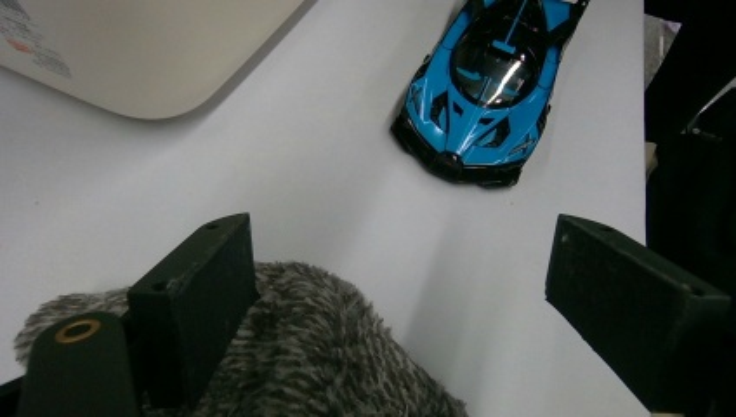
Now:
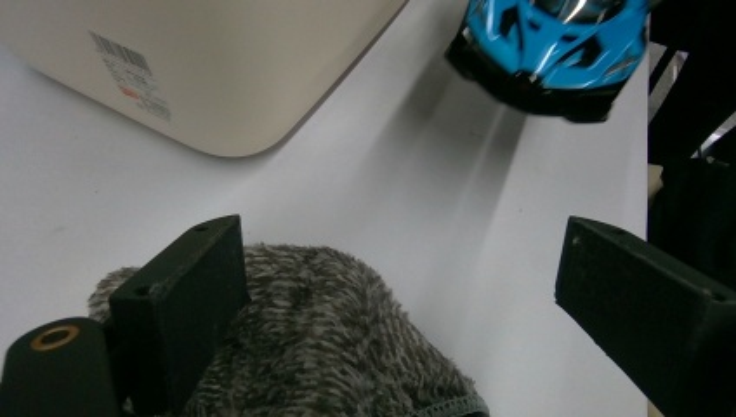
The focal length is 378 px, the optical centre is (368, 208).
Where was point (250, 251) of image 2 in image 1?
hidden
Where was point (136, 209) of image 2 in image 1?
[86, 221]
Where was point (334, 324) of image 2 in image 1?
[300, 363]
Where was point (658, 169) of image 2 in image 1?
[652, 146]
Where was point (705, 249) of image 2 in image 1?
[702, 232]
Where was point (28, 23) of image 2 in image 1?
out of view
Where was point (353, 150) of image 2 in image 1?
[328, 143]
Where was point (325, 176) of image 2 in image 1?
[298, 174]
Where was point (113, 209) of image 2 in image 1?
[59, 222]
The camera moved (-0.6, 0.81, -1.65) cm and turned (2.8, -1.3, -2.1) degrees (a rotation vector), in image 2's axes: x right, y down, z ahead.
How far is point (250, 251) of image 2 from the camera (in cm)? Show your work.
Same point in image 1: hidden, so can't triangulate
Depth by eye: about 12.5 cm
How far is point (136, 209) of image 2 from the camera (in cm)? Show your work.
Same point in image 1: (86, 221)
Lens distortion: small
Without the rotation = (86, 221) rotated by (-2.8, 1.3, 2.1) degrees = (98, 229)
Parallax in x = 98 - 136 = -38 px
Pixels from centre = 98 - 368 = -270 px
Depth = (focal length * move right - pixels from centre * move ahead) / parallax = (378 * (-0.6) - (-270) * (-1.65)) / (-38) = (-226.8 - 445.5) / (-38) = -672.3 / (-38) = 17.7 cm
